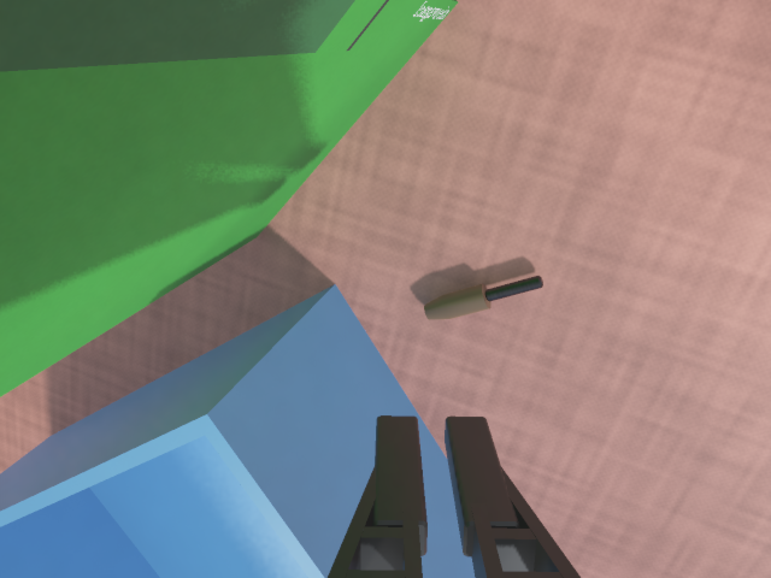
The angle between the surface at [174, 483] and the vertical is 90°.
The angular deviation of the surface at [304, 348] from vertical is 0°.
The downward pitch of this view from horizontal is 62°.
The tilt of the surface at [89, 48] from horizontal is 90°.
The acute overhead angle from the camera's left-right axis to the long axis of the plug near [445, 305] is 23°.
